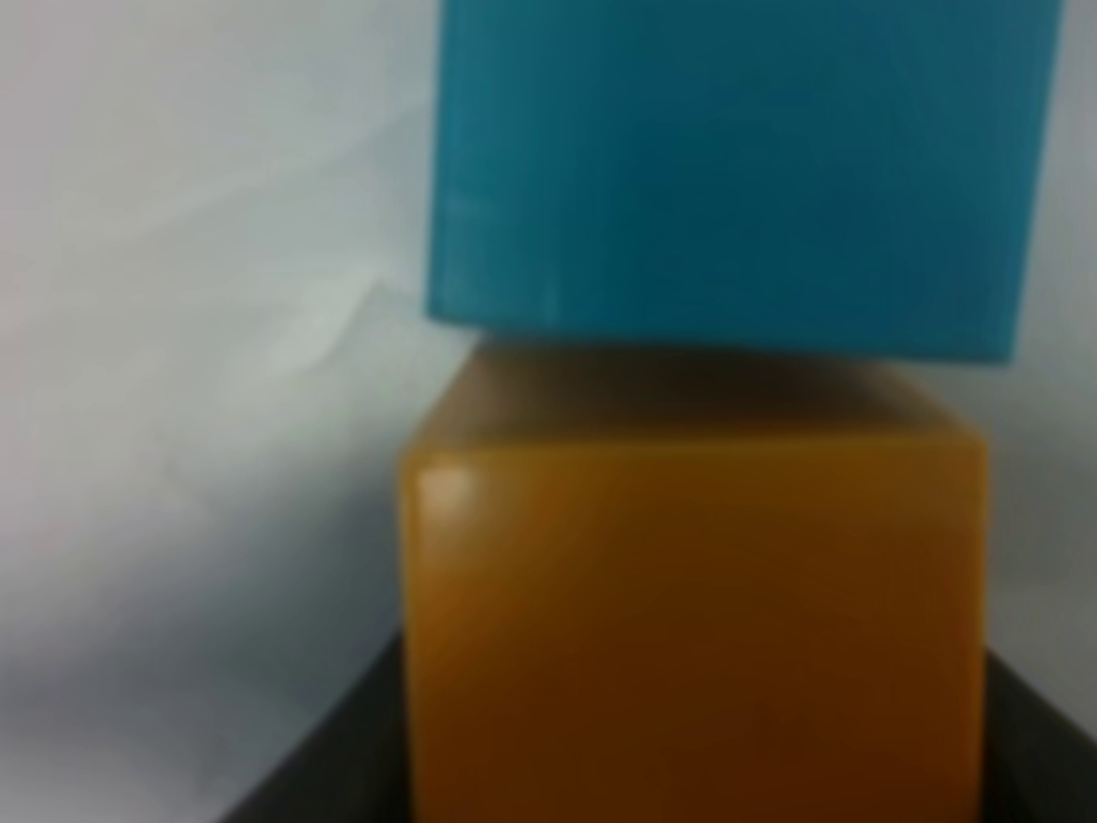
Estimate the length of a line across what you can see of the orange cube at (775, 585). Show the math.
True size: about 4.1 cm
Opposite edges: (405, 585), (982, 585)
Apparent size = 982 - 405 = 577 px
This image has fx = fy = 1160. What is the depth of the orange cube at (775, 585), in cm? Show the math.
Depth = focal length * true size / apparent size = 1160 * 4.1 / 577 = 8.2 cm
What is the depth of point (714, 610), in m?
0.083
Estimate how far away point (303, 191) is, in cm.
12.6
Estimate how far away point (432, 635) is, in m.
0.083
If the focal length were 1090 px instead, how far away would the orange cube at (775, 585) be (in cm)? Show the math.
Depth = focal length * true size / apparent size = 1090 * 4.1 / 577 = 7.7 cm
